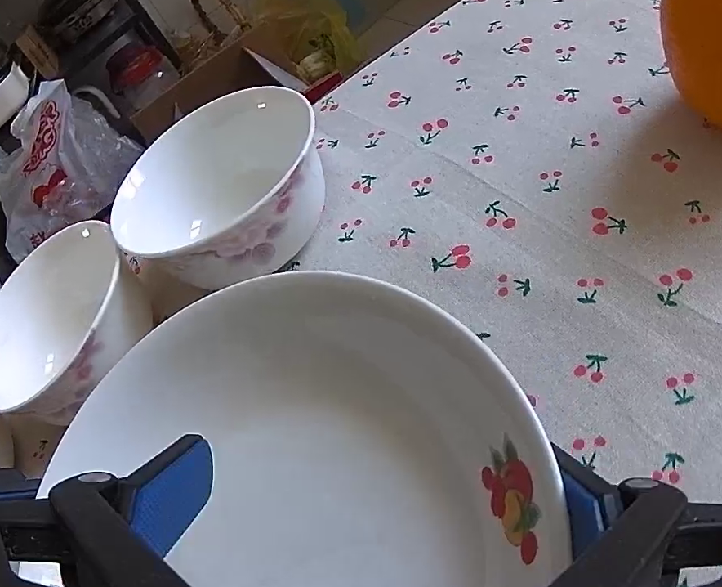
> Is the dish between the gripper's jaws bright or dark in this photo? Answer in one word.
bright
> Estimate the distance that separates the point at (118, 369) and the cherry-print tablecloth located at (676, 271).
0.201 m
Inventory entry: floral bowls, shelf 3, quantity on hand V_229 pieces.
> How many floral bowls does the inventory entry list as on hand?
The entry lists V_229 pieces on hand.
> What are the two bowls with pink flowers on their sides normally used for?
holding food
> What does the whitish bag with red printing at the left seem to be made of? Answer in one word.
plastic
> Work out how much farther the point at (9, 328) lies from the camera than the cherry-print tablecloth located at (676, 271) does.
0.091 m
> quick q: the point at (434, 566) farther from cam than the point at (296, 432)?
no
